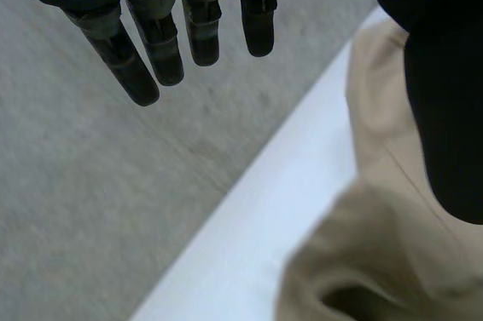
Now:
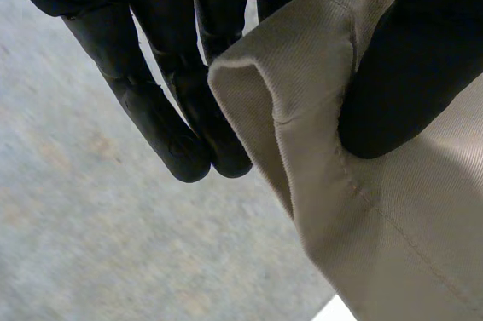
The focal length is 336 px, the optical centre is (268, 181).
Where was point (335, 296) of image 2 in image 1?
[183, 252]
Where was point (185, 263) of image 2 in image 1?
[43, 245]
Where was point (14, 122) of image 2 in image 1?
out of view
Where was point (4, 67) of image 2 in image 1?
out of view
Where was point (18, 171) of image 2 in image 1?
out of view
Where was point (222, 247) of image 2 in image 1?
[77, 226]
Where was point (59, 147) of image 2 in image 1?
out of view
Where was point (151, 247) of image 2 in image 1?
[6, 235]
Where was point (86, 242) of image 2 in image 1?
out of view
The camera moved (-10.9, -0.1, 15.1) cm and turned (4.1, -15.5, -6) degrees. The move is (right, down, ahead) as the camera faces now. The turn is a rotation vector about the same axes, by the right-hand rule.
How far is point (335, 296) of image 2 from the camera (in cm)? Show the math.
In image 1: (183, 252)
Lens distortion: small
Without the rotation = (183, 252) rotated by (-4.1, 15.5, 6) degrees = (267, 270)
Disparity in x = 267 - 335 = -68 px
Pixels from centre = 267 - 268 = -1 px
Depth = (focal length * move right - pixels from centre * move ahead) / disparity = (336 * (-10.9) - (-1) * 15.1) / (-68) = (-3662.4 - (-15.1)) / (-68) = -3647.3 / (-68) = 53.6 cm
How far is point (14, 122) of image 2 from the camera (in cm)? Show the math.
In image 1: out of view, so can't triangulate
Depth ≈ 43.6 cm
